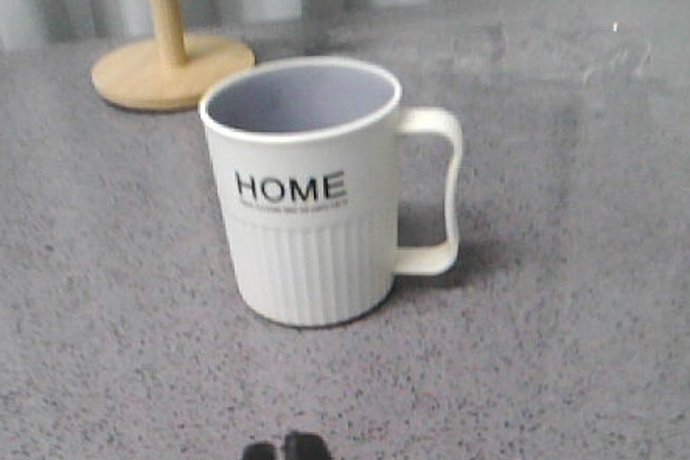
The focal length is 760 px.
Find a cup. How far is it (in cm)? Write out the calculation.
Pixel: (324, 254)
Edges: (316, 58), (371, 309)
Apparent size = √((371 − 316)² + (309 − 58)²) = 257 px
Real size ≈ 10.8 cm
Distance = focal length × real size / apparent size = 760 × 10.8 / 257 = 31.9 cm
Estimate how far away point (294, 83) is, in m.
0.322
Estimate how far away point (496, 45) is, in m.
0.565
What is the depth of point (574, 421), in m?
0.265
